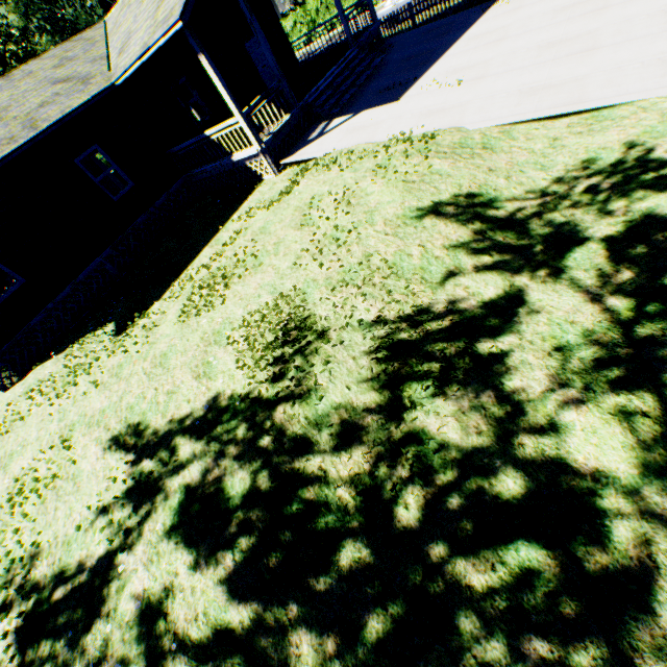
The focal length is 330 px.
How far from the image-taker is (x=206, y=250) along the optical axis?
10422 millimetres

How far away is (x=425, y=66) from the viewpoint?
1159 centimetres

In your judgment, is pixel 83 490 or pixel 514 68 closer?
pixel 83 490

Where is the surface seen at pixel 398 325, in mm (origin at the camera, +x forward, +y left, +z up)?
(5145, -1005, 121)

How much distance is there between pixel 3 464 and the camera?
7.41 m

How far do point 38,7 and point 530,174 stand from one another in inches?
3010

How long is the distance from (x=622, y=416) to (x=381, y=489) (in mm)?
2694

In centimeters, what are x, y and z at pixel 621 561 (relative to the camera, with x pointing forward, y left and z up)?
(287, -248, -196)

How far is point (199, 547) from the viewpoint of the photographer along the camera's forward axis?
4195 mm

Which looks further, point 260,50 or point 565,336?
point 260,50

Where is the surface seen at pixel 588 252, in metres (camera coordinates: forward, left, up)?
(4.85, -3.71, 1.17)

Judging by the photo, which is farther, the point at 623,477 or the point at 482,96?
the point at 482,96

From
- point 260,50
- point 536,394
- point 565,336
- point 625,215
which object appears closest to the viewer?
point 536,394

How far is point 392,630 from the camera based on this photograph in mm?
3211

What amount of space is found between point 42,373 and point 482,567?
11.9m

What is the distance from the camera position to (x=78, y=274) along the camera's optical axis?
38.1 ft

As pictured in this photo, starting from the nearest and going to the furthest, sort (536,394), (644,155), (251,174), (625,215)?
(536,394) → (625,215) → (644,155) → (251,174)

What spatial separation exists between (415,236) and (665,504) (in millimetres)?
4717

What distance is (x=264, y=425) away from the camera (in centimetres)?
490

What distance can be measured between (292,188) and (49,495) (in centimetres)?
878

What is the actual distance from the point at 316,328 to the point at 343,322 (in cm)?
48

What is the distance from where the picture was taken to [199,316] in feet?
24.2

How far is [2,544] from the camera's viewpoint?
5.69 metres
